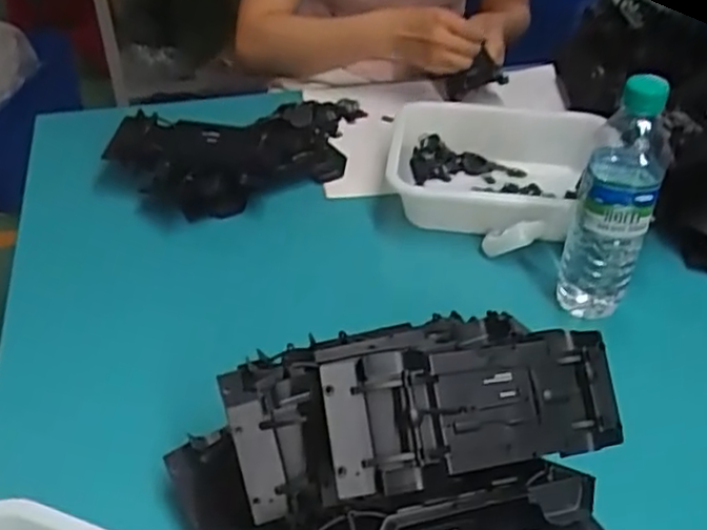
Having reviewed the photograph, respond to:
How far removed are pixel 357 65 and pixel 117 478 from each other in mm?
651

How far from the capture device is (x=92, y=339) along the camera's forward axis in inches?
35.10

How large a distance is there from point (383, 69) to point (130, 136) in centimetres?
45.3

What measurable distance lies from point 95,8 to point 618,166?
1417mm

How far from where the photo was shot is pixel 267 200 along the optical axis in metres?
0.77

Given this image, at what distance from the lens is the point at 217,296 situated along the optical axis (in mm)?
843

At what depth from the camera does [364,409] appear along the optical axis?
41.2 cm

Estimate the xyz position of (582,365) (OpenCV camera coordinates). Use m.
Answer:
(0.145, 0.063, 0.461)

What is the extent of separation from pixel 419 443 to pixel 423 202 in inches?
15.51

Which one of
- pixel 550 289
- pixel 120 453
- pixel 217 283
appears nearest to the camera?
pixel 550 289

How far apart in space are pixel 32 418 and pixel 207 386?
0.753ft

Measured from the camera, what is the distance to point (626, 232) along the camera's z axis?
617mm

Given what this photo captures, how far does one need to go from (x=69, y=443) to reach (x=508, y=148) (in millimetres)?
686

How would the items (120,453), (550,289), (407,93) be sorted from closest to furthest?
(550,289) < (120,453) < (407,93)

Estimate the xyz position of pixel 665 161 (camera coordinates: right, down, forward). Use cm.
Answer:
(25.8, -8.6, 60.3)

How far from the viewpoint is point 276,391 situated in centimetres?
44.2

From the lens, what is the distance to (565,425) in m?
0.45

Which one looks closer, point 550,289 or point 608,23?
point 550,289

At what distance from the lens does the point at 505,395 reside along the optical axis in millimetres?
442

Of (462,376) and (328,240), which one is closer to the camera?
(462,376)

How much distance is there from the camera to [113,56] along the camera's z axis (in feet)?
5.73

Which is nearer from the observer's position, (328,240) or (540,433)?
(540,433)

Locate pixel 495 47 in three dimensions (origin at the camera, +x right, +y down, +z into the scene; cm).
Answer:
(19.2, -29.4, 98.9)
